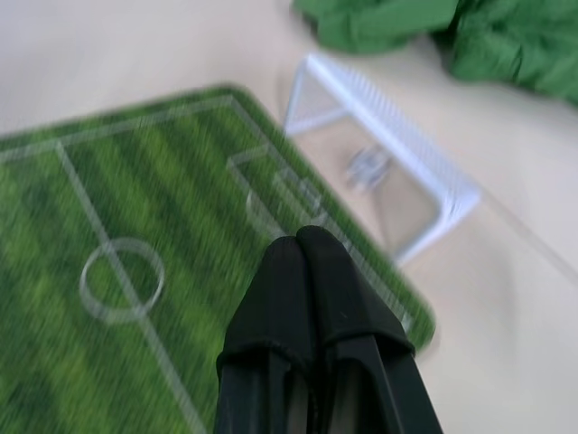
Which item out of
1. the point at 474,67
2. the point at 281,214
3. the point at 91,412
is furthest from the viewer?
the point at 474,67

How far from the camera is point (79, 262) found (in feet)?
0.541

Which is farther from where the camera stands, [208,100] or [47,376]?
[208,100]

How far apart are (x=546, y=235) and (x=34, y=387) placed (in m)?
0.296

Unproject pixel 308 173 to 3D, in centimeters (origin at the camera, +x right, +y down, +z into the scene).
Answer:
(1.5, -2.7, 22.7)

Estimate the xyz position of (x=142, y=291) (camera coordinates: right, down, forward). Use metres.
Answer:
(-0.065, 0.034, 0.163)

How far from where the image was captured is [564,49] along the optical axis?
0.319 metres

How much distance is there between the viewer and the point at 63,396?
0.134 m

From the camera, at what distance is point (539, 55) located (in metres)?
0.316

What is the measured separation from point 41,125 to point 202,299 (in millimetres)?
144

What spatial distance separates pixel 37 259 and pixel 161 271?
0.181ft

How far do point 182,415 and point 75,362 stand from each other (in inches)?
1.90

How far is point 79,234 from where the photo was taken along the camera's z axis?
0.172 metres

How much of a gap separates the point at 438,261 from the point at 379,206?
0.047 metres

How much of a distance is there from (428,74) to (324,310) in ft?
1.111

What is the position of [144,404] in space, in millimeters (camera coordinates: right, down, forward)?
(-54, 74, 138)

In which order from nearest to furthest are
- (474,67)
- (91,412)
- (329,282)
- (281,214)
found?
(329,282), (91,412), (281,214), (474,67)

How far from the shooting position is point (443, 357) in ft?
0.573

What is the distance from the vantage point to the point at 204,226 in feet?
0.623

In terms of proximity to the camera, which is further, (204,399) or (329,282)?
(204,399)

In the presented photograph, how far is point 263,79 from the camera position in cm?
27.4

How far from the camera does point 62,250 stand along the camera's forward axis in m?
0.166
